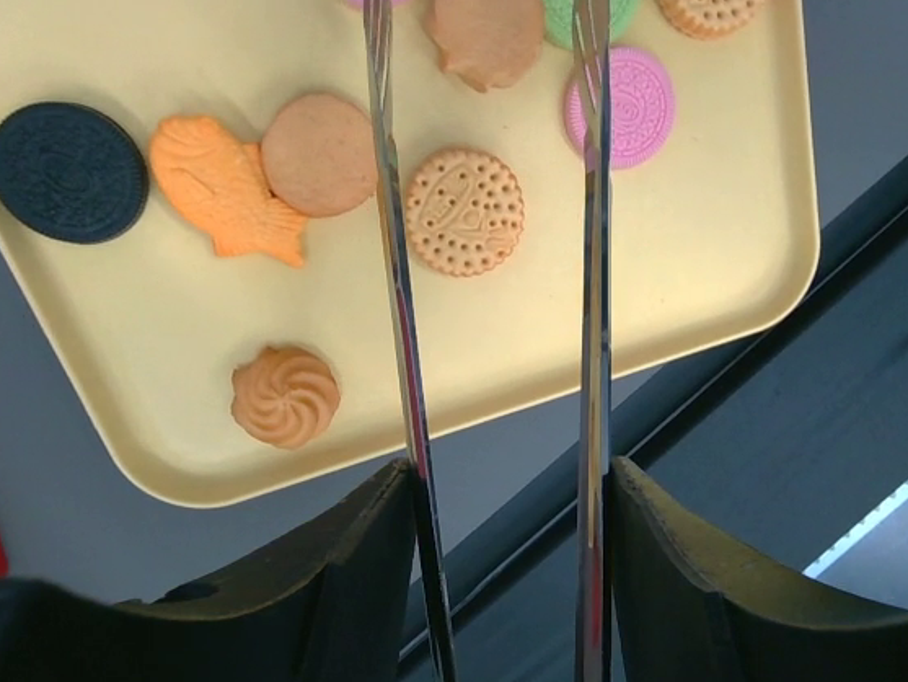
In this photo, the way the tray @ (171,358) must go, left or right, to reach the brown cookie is right.
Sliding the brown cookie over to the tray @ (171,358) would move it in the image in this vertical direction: down.
